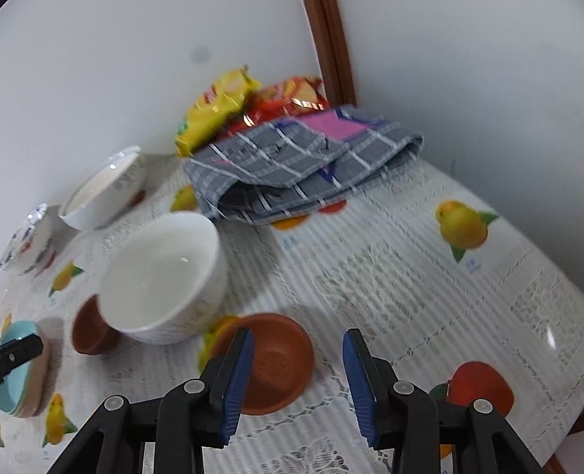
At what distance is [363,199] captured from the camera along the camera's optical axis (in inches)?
11.13

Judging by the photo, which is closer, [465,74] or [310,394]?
[310,394]

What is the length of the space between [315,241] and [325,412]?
0.15 meters

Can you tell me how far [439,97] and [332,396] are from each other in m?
0.45

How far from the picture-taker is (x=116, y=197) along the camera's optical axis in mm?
360

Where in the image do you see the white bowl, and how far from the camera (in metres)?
(166, 275), 0.241 metres

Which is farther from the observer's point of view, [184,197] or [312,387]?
[184,197]

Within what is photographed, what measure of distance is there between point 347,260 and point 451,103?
1.083 feet

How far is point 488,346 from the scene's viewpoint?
14.8 cm

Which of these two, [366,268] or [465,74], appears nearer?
[366,268]

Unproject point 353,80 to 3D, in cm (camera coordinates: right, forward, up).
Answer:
(13.6, 54.1, 36.1)

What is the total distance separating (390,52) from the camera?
396mm

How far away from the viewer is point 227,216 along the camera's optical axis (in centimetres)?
24.4

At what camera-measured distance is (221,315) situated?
223mm

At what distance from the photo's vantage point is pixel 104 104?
0.41 meters

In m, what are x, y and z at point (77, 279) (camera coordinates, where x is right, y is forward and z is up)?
(-0.322, 0.313, -0.052)

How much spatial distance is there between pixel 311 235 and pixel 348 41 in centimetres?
48.3

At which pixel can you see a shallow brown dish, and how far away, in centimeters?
(274,361), 17.2 centimeters

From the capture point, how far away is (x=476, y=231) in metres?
0.22
